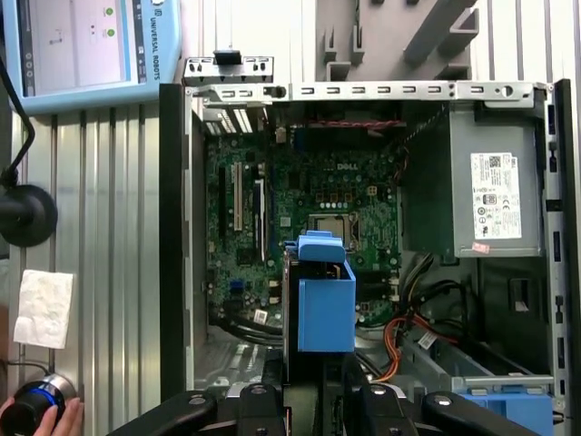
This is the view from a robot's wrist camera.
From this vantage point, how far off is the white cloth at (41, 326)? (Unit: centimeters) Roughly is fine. ~47 cm.
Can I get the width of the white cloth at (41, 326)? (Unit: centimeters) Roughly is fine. ~7 cm.
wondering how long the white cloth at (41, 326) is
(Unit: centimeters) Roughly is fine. ~10 cm.
